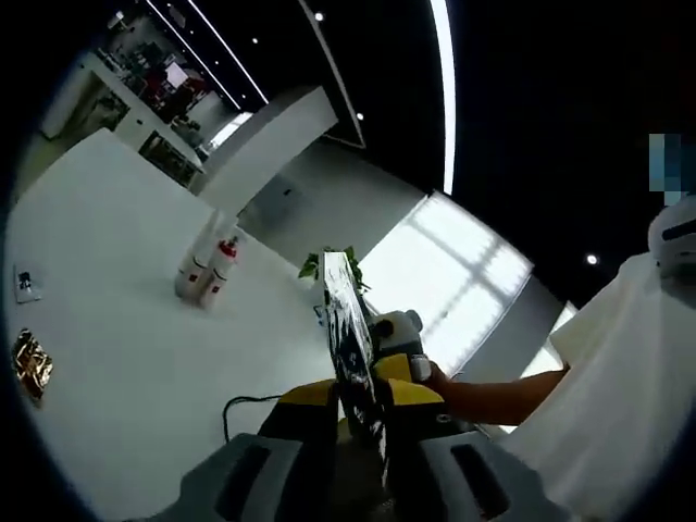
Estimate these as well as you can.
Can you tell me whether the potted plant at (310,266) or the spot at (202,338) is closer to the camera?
the spot at (202,338)
